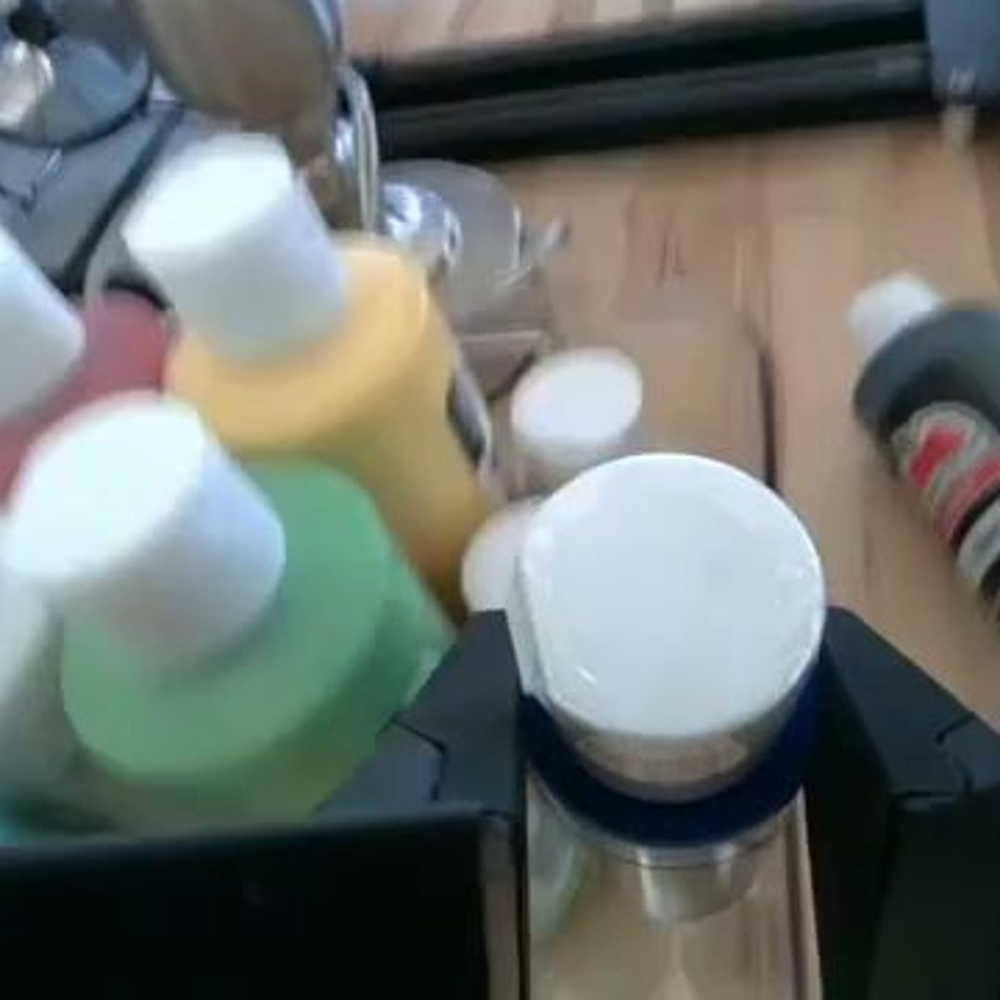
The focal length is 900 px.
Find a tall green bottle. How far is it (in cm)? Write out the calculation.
Pixel: (259, 637)
Edge pixels: (90, 751), (302, 466)
Apparent size = √((302 − 90)² + (751 − 466)²) = 355 px
True size ≈ 4.9 cm
Distance = focal length × true size ÷ apparent size = 900 × 4.9 ÷ 355 = 12.4 cm
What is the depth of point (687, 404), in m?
0.31
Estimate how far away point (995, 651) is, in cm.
23.5
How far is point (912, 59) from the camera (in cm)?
35.8
